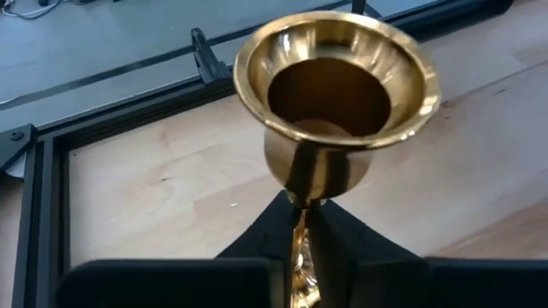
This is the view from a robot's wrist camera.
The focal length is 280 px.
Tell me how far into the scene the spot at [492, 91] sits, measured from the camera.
About 0.282 m.
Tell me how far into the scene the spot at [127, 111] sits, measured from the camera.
About 0.259 m.
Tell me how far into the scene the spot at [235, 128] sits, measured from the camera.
About 0.257 m.
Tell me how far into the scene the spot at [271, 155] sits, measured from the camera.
About 0.082 m.
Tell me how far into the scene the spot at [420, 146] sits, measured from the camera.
About 0.244 m.
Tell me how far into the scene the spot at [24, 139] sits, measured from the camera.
About 0.245 m.
